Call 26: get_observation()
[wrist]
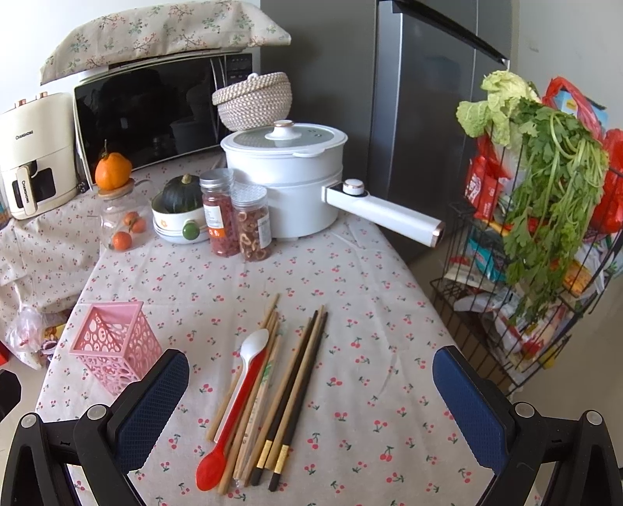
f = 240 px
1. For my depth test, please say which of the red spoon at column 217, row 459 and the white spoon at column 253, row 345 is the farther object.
The white spoon
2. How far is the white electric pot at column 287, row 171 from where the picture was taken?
Around 442 millimetres
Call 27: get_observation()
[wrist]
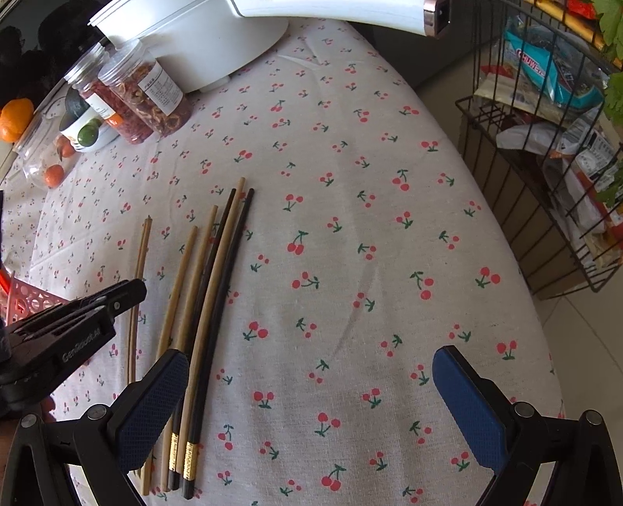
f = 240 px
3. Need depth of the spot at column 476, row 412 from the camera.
Around 70 millimetres
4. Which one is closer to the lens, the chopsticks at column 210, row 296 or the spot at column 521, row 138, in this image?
The chopsticks at column 210, row 296
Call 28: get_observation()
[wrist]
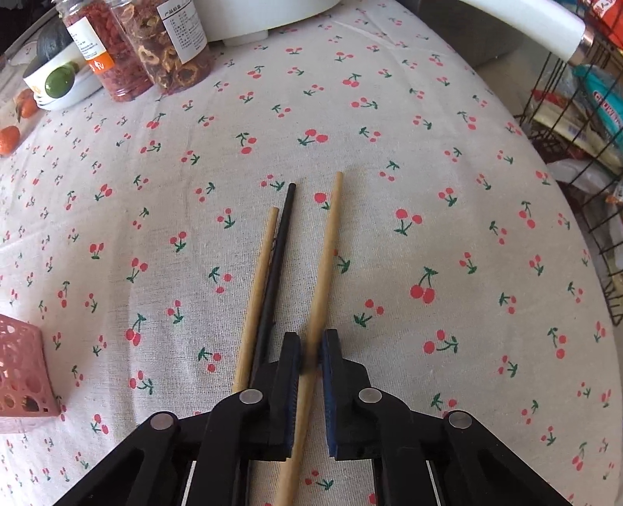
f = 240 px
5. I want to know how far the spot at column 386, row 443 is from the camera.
Around 62 millimetres
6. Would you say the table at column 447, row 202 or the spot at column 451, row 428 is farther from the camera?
The table at column 447, row 202
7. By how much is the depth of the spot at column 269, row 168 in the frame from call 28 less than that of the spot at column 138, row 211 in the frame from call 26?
363 millimetres
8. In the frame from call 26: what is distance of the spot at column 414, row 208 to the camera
Around 806 millimetres
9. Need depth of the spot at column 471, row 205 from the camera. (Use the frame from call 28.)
Around 141 millimetres
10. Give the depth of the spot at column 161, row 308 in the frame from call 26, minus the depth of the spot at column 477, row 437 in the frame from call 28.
334 millimetres
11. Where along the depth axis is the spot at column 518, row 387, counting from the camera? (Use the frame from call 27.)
Around 123 millimetres
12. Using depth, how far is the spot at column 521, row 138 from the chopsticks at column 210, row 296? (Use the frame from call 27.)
Around 353 millimetres
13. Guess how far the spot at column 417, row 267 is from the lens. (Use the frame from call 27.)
Around 167 millimetres
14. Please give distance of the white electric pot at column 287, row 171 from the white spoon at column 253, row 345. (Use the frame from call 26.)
Around 269 millimetres
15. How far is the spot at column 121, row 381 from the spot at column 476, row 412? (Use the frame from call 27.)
Around 257 millimetres
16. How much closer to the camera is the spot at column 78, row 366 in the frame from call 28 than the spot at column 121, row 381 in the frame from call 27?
72 millimetres
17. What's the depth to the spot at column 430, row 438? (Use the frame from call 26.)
Around 241 millimetres
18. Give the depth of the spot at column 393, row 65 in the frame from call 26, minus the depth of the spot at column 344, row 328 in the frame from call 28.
380 millimetres
